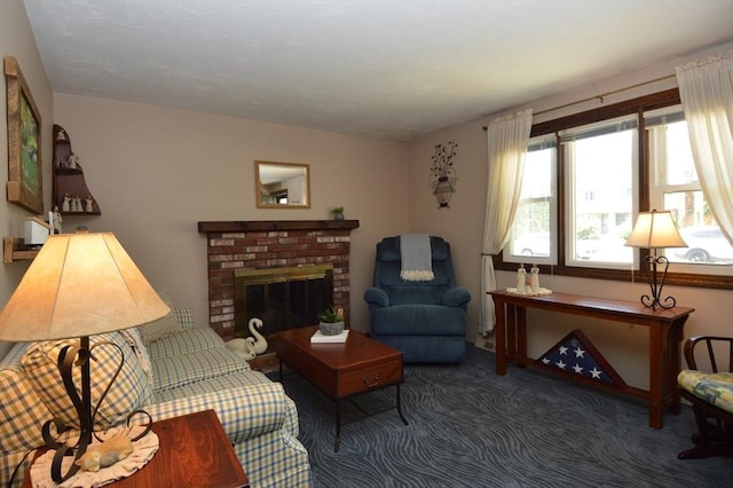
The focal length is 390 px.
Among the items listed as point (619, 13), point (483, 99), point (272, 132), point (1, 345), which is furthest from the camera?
point (272, 132)

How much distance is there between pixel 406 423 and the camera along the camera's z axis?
2.56 metres

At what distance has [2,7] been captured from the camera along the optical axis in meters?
1.56

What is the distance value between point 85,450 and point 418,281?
3350mm

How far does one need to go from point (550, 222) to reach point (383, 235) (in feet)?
6.53

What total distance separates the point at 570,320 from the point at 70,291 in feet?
11.4

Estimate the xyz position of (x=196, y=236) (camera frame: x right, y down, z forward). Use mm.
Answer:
(-1594, -70, 3699)

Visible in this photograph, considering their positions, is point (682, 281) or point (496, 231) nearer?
point (682, 281)

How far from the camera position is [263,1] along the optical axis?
6.42 ft

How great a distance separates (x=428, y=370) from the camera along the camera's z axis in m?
3.52

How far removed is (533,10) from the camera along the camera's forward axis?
208cm

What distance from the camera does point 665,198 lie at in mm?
2801

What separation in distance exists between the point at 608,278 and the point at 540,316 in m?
0.70

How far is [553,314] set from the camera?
3.48m

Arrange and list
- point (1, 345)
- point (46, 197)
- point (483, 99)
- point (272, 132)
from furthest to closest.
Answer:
point (272, 132) → point (483, 99) → point (46, 197) → point (1, 345)

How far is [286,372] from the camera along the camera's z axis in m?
3.53

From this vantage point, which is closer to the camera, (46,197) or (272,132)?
(46,197)

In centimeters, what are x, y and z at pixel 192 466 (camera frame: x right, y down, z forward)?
(-49, 63, 111)

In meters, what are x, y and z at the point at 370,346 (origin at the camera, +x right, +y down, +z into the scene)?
(0.03, 0.70, 2.71)

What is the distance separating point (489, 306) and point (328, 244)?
1.82 m

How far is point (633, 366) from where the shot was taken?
300cm

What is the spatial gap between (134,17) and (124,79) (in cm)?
99

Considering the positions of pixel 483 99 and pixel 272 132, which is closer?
pixel 483 99
